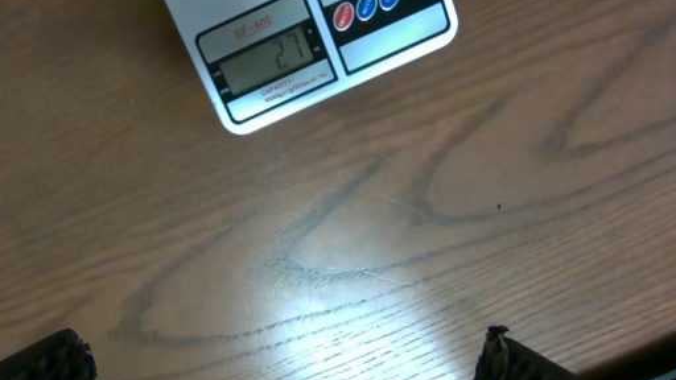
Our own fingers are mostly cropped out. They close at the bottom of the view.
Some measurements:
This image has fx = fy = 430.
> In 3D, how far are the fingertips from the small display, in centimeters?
19.7
